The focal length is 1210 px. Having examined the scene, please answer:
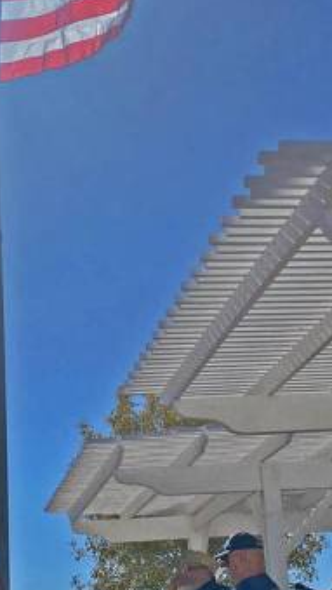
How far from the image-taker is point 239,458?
1264cm

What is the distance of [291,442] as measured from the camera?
38.7 ft

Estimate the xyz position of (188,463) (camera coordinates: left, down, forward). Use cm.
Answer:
(-23, 170, 1218)

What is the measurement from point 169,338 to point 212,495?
479 centimetres

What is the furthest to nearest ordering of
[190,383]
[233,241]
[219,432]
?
[219,432] → [190,383] → [233,241]

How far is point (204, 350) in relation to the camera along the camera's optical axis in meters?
8.18

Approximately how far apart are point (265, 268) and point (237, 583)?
2196mm

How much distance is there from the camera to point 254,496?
1289cm

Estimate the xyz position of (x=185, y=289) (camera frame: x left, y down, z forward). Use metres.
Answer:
(-0.12, -0.03, 7.41)

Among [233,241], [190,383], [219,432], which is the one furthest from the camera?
[219,432]

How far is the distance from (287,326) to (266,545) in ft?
15.1

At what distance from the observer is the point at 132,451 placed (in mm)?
11461

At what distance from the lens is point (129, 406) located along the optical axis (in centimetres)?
3084

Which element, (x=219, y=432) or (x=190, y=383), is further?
(x=219, y=432)

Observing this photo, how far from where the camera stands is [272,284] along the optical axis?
7146mm

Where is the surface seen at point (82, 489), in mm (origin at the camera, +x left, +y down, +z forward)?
(909, 2125, 13220)

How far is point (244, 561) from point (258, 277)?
1964 mm

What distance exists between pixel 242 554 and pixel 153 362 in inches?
70.7

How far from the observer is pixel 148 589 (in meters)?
30.6

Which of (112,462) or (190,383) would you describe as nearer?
(190,383)

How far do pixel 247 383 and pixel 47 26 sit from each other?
3.08 meters

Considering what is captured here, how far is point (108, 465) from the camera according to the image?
11770 millimetres
